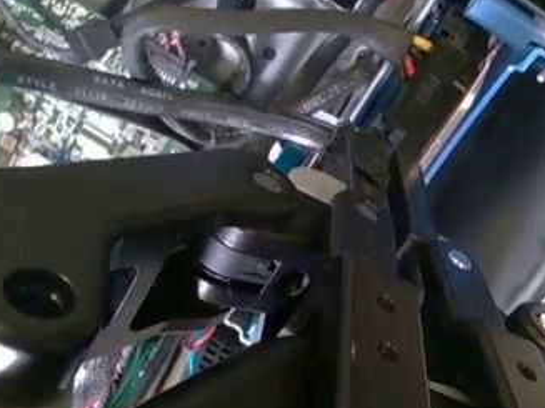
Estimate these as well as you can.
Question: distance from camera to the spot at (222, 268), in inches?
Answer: Its depth is about 4.2 inches.

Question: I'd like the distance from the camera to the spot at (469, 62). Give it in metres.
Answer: I'd say 0.159 metres.

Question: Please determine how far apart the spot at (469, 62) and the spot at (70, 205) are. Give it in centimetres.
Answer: 11.0 centimetres

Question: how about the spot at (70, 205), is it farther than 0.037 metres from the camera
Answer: Yes

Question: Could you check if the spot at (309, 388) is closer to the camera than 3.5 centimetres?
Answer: No

